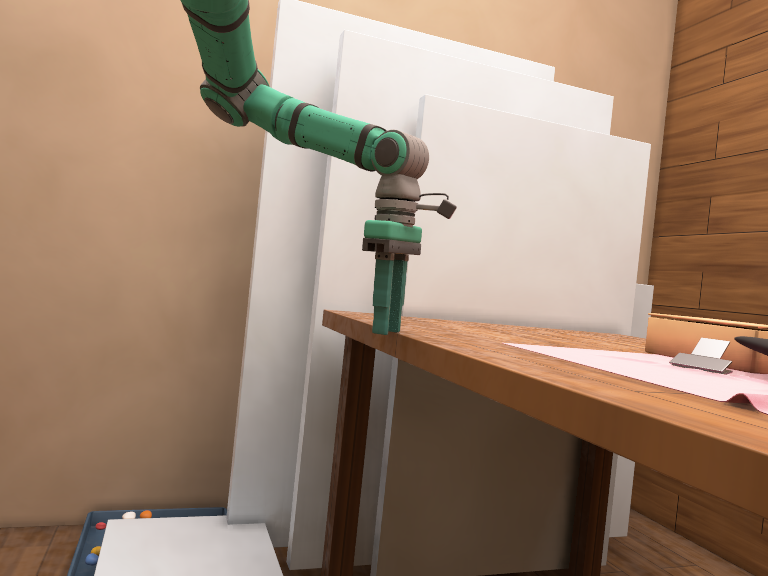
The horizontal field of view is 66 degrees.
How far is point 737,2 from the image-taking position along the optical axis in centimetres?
218.3

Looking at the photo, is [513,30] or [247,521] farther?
[513,30]

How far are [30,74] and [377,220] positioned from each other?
1367 millimetres

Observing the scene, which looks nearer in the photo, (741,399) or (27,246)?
(741,399)

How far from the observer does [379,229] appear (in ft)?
2.951

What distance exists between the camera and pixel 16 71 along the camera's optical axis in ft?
5.520

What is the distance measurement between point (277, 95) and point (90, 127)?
0.969 m

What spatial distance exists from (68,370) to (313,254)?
820 mm

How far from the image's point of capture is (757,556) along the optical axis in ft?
6.290

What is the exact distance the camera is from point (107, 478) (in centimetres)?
180.9

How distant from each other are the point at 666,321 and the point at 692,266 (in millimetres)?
1391

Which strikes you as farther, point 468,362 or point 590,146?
point 590,146

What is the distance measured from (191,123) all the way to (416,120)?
28.85 inches

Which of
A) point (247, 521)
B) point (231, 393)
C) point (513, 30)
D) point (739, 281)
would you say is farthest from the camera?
point (513, 30)

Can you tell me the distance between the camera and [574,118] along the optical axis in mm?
1754

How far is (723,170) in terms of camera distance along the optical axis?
217.3 cm

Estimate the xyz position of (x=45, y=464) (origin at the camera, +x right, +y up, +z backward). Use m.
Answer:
(-0.996, -0.519, -1.751)

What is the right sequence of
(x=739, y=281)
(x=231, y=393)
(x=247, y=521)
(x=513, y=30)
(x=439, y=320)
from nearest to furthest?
(x=439, y=320) → (x=247, y=521) → (x=231, y=393) → (x=739, y=281) → (x=513, y=30)

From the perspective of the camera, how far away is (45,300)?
1.732 meters

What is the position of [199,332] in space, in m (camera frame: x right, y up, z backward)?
(-0.583, -0.141, -1.880)

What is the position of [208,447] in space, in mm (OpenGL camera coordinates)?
(-562, -511, -1905)

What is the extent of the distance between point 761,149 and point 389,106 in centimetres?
136.4

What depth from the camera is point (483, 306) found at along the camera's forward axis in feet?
5.152
